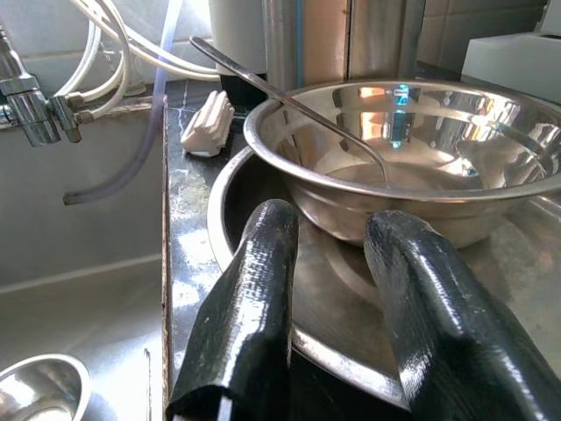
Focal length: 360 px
[request] Give me the range from the camera to the surface at 135,320.
[reply] 0.439 metres
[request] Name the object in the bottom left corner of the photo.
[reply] It is a shiny metal bowl, only partly in view.
[request] Which is farther out, the point near 291,103 or the surface at 55,272?
[reply] the surface at 55,272
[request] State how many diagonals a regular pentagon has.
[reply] A regular pentagon has five diagonals.
[request] Ranking the surface at 432,321 and the surface at 250,156 by distance from the camera, which comes out farther?
[reply] the surface at 250,156
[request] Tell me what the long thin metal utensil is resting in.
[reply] The utensil is resting in the upper of the two stacked metal bowls.
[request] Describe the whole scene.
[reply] This is a close view of a kitchen-like counter beside a metal sink, with shiny metal bowls and white hoses in view. Two dark gripper fingers reach in from the bottom of the frame, and a tiled wall is behind the counter.
